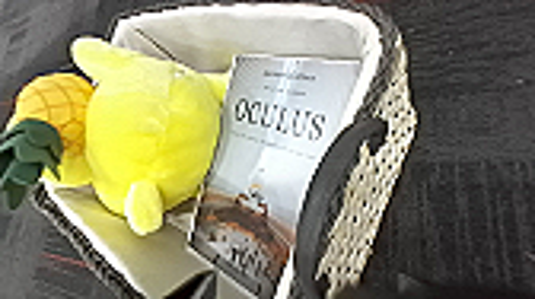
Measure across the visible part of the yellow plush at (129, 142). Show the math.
True span ≈ 18.4 cm
Edge pixels: (110, 209), (154, 59)
Apparent span = √((154 - 110)² + (209 - 59)²) = 156 px
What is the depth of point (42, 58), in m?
0.904
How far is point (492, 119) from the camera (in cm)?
29.3
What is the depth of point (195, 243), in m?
0.365
